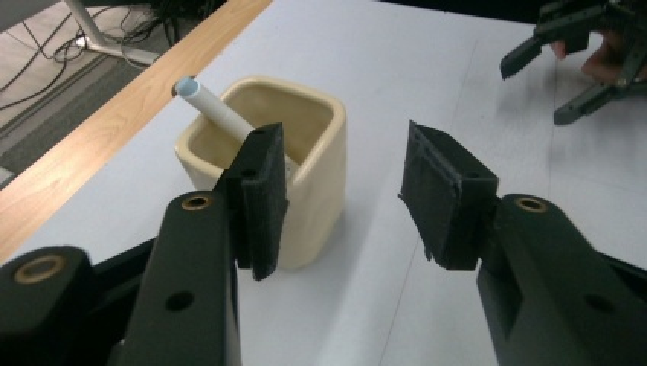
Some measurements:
Of the surface at (501, 154) and the white marker at (217, 113), the one in front from the camera's view is the white marker at (217, 113).
Between the surface at (424, 342) and the white marker at (217, 113), the distance is 7.7 inches.
The photo places the cream square cup at (315, 197) at a depth of 7.5 inches.
The depth of the surface at (424, 342) is 8.6 inches.
The estimated depth of the surface at (322, 139) from the camera is 7.1 inches.
Looking through the camera, the surface at (80, 72) is about 56.7 inches away.
Of the surface at (186, 179) and the surface at (77, 105), the one nearer the lens is the surface at (186, 179).
